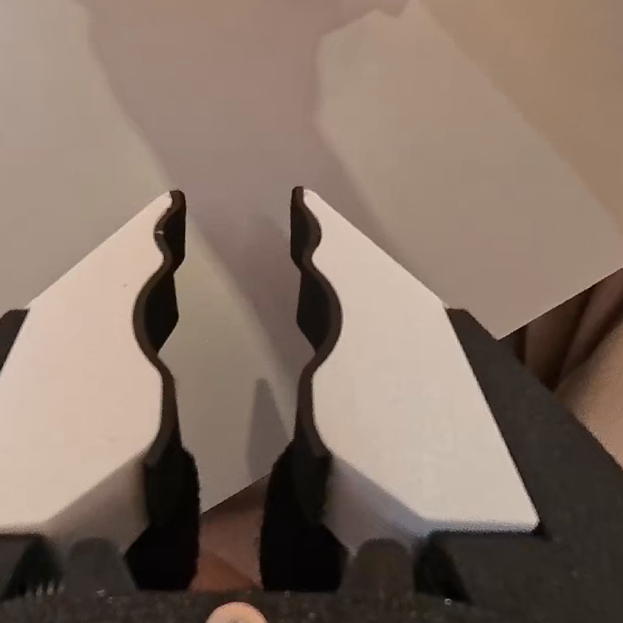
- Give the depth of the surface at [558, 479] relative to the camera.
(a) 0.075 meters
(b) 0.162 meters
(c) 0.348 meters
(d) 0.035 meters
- (a) 0.075 meters
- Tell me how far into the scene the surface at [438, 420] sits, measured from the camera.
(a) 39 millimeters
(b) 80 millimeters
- (b) 80 millimeters
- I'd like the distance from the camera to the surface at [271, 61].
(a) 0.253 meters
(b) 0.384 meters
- (a) 0.253 meters
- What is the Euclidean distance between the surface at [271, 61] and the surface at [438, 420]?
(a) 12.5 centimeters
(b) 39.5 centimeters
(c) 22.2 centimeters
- (c) 22.2 centimeters
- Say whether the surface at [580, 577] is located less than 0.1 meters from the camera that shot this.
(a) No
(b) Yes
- (b) Yes
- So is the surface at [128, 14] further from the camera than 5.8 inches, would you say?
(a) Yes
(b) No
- (a) Yes
